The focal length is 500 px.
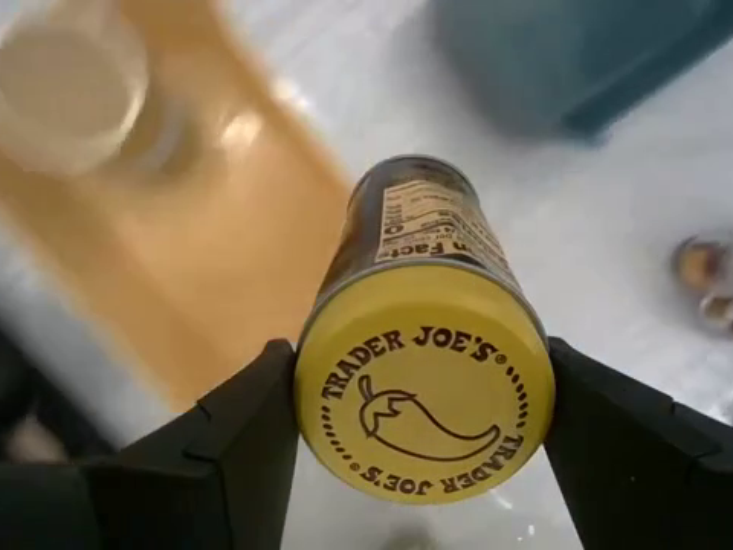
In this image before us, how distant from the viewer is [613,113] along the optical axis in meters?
0.290

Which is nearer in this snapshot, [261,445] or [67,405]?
[261,445]

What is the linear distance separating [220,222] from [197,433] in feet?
0.849

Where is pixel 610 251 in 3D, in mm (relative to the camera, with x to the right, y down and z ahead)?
(175, -17, 354)

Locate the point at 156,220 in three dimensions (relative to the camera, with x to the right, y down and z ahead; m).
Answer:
(-0.128, -0.033, 0.302)

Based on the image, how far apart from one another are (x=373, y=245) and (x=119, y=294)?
0.224 metres

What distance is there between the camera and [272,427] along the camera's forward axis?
7.8cm

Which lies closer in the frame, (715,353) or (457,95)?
(457,95)

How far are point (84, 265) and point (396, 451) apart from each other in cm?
24.8

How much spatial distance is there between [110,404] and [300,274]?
0.485ft

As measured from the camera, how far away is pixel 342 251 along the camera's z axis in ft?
0.366

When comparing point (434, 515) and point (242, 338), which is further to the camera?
point (434, 515)

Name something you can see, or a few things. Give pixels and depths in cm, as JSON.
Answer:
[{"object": "tan-topped jar", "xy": [67, 90], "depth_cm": 19.6}]

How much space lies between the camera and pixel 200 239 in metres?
0.307

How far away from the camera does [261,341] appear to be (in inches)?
12.44

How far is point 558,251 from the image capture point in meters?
0.348

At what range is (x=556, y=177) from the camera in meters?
0.342

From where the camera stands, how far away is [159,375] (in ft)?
0.826
